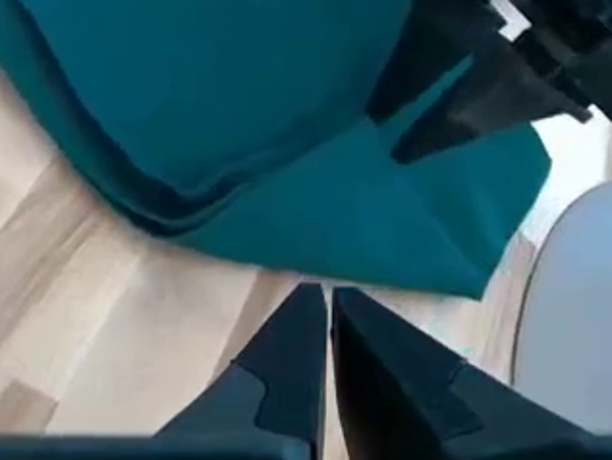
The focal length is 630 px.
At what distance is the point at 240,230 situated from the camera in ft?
0.787

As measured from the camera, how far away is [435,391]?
0.226 feet

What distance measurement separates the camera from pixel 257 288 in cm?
24.4

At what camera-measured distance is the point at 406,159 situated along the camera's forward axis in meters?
0.283

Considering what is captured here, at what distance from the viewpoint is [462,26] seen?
27.4cm

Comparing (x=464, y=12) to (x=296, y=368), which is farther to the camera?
(x=464, y=12)

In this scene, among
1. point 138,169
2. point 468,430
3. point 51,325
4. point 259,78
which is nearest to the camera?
point 468,430

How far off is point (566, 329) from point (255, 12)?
0.241 m

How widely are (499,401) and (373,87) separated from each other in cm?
24.4

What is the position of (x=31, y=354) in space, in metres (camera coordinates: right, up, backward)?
(-0.085, -0.038, -0.190)

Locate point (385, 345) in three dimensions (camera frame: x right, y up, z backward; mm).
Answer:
(10, -15, -81)

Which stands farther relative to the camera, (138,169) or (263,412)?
(138,169)

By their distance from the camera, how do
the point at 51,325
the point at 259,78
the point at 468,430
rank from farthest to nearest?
the point at 259,78
the point at 51,325
the point at 468,430

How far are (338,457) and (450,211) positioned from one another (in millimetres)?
134

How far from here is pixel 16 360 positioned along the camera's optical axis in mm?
188

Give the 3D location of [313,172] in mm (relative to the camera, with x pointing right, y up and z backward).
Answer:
(3, 25, -270)

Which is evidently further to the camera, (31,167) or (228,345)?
(228,345)

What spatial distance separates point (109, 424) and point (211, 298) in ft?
0.184

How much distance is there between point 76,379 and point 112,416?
0.017 metres

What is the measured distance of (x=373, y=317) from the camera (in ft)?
0.296

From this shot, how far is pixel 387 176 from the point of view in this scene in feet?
0.973

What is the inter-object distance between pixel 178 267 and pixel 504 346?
0.597ft

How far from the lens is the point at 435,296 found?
30.2cm
